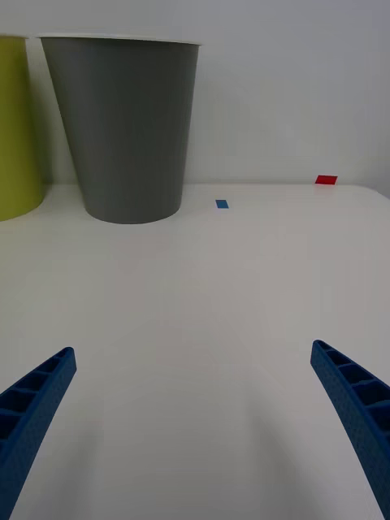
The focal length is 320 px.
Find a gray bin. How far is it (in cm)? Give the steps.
Position in the image: (122, 131)
Edge pixels: (111, 221), (119, 38)
Span in pixels = sqrt((119 - 111)**2 + (221 - 38)**2) = 183 px
Real span ~ 22.8 cm
Depth = focal length * real span / span in pixels = 320 * 22.8 / 183 = 39.9 cm
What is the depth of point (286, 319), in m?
0.31
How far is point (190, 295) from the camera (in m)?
0.34
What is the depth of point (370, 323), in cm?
30.9
